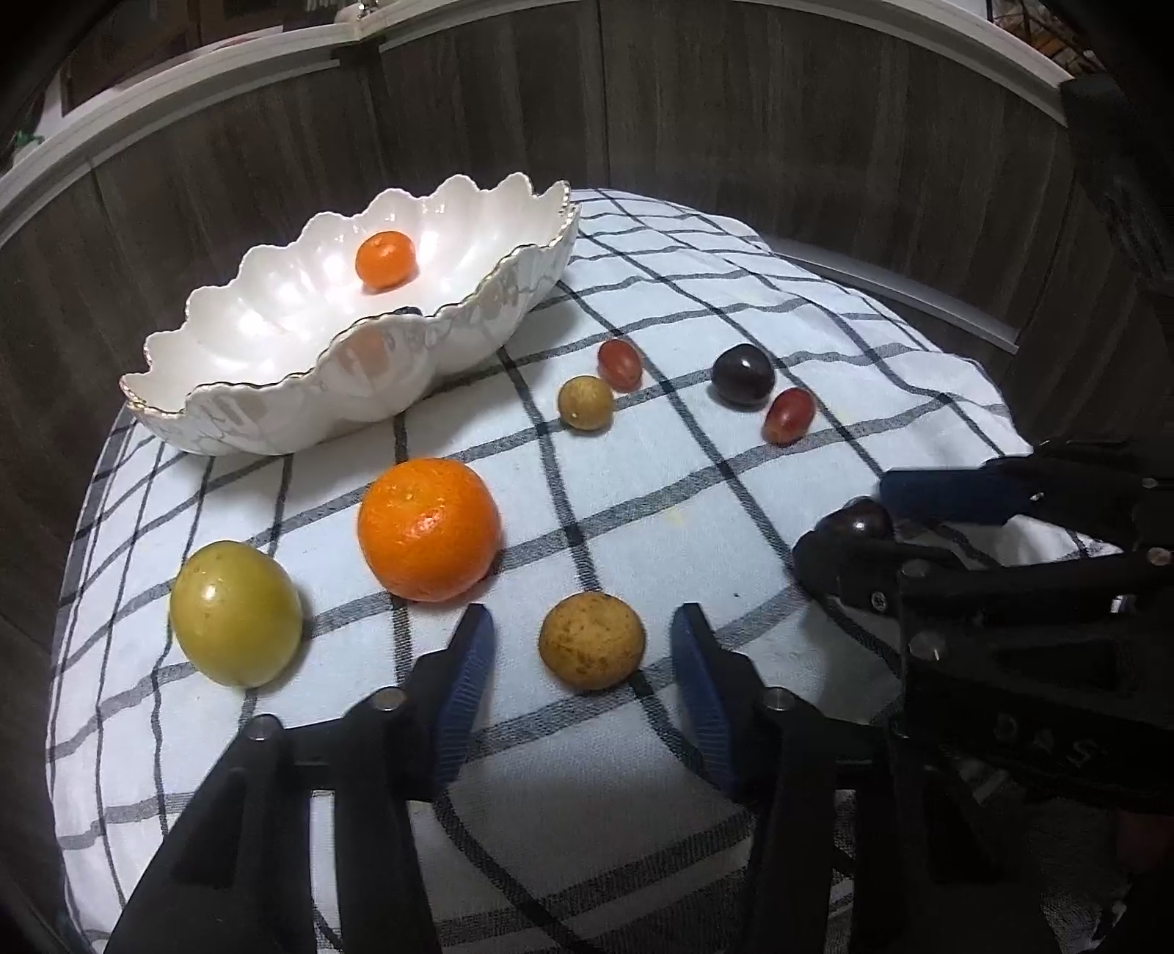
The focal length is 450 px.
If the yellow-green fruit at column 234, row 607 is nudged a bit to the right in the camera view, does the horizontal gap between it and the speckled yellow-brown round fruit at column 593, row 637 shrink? Yes
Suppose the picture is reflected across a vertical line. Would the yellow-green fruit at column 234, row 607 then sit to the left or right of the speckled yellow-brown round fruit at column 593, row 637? Right
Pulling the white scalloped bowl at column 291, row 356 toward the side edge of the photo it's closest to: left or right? Left
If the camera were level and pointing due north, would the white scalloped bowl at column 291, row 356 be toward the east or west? West
